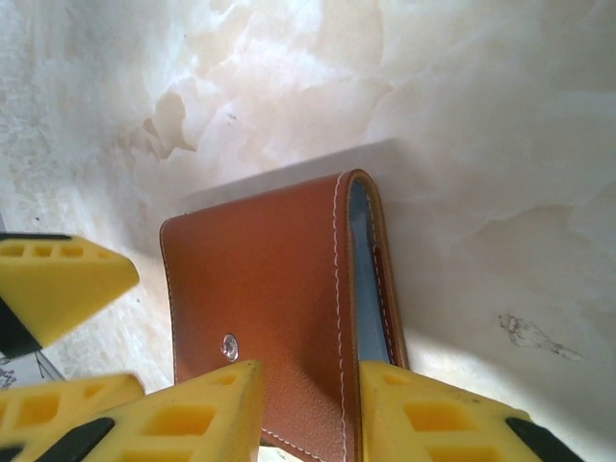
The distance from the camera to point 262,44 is 0.120m.
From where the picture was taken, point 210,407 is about 0.069m away.
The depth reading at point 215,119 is 0.146m.
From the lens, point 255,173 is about 0.138m away.
